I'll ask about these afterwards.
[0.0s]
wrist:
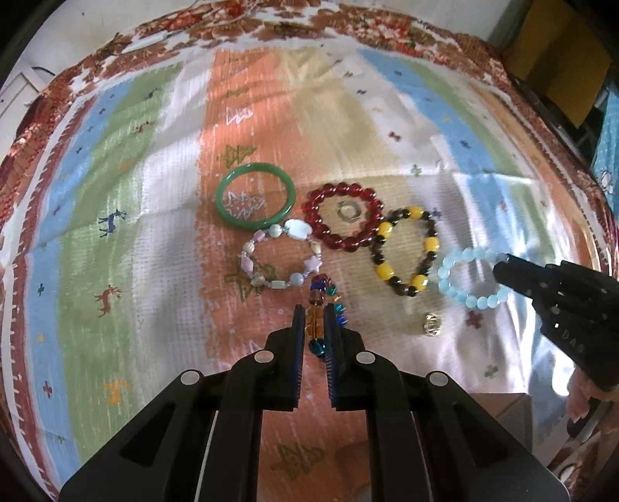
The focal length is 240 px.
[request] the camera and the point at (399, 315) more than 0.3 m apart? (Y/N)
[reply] N.
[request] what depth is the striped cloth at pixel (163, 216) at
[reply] 0.187 m.
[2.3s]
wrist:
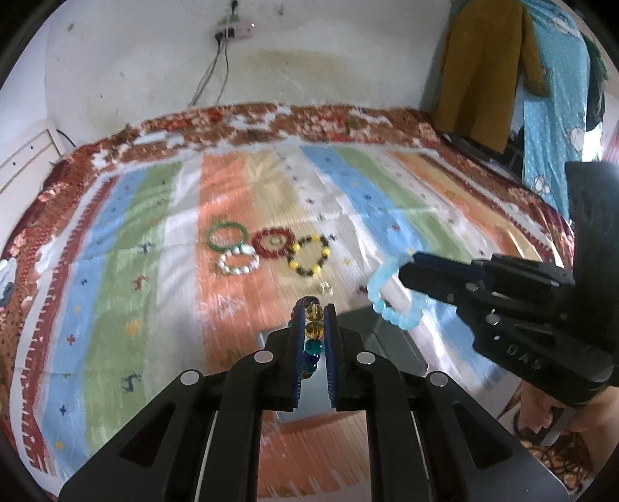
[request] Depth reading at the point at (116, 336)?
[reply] 0.223 m.
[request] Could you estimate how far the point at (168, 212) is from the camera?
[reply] 0.420 m.
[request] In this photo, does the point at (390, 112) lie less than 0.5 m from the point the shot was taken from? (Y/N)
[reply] N.
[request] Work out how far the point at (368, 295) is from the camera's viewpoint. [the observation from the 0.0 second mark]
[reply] 0.185 m.
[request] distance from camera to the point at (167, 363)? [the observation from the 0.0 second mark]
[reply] 0.140 m.
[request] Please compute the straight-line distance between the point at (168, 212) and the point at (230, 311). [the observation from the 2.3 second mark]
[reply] 0.281 m.
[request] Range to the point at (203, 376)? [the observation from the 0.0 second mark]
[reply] 0.066 m.
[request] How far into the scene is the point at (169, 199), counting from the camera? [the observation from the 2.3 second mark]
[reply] 0.456 m.
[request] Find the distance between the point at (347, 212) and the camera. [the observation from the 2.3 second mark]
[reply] 0.471 m.
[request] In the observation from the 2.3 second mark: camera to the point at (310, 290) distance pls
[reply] 0.332 m.
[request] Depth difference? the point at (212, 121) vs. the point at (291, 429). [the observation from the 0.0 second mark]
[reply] 0.102 m.
